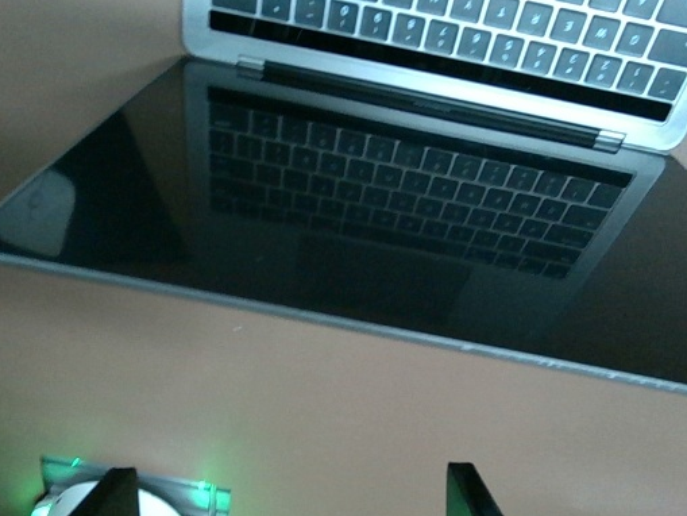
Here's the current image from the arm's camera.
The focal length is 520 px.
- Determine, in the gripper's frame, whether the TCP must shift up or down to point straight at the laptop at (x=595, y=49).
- Up.
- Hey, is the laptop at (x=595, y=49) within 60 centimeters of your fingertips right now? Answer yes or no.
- Yes.
